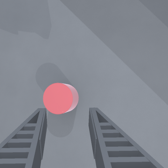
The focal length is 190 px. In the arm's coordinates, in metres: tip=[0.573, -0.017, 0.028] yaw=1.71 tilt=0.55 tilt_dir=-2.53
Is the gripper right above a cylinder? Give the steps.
Cylinder: pixel (60, 98)
Where the gripper would land: (91, 106)
Error right in the image: about -0.027 m
Error up in the image: about 0.010 m
Image right, in the arm's axes = (cos(yaw), sin(yaw)) = (cos(1.71), sin(1.71)) = (-0.139, 0.990)
Image up, in the arm's axes = (-sin(yaw), cos(yaw)) = (-0.990, -0.139)
Move = error right * image right + error up * image up = -0.027 * (-0.139, 0.990) + 0.010 * (-0.990, -0.139) = (-0.006, -0.028) m
New position = tip + move = (0.573, -0.017) + (-0.006, -0.028) = (0.567, -0.045) m
Distance to move = sqrt((-0.006)^2 + (-0.028)^2) = 0.029 m
Lined up (within 0.02 m)? 0.029 >= 0.02, so no
